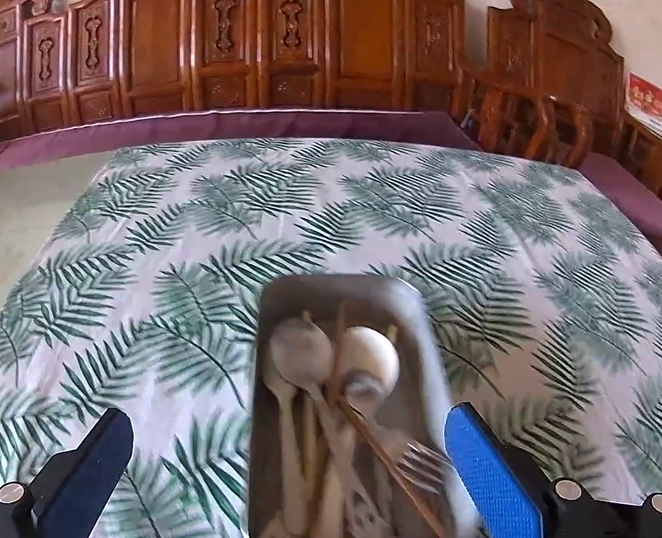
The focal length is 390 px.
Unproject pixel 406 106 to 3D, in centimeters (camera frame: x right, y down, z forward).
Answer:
(26.5, -55.3, 123.2)

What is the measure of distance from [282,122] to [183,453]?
989 millimetres

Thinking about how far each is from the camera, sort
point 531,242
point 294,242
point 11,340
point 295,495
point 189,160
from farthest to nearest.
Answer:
1. point 189,160
2. point 531,242
3. point 294,242
4. point 11,340
5. point 295,495

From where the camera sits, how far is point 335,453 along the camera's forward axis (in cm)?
22.5

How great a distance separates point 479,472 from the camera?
0.292 feet

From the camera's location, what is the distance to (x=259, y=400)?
0.243m

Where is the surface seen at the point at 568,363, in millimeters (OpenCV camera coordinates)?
(229, 84, 314)

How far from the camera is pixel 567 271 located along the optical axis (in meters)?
0.428

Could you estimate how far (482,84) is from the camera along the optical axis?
1.030 m

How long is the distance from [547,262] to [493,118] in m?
0.716

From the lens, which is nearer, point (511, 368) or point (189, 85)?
point (511, 368)

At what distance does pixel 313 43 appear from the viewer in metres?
1.123

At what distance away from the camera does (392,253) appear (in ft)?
1.370

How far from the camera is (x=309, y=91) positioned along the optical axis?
1189 mm

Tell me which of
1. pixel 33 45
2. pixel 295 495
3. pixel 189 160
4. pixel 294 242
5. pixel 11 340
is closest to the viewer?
pixel 295 495

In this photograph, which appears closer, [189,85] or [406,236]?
[406,236]

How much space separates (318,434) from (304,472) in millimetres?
28

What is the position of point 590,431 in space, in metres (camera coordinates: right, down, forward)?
(0.226, 0.130, 0.257)

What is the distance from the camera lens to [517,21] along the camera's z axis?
3.632 feet

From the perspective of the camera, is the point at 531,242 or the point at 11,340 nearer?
the point at 11,340

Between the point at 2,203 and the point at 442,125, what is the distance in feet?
3.818

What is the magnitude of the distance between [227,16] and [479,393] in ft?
4.223

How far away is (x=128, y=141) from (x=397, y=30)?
3.014ft
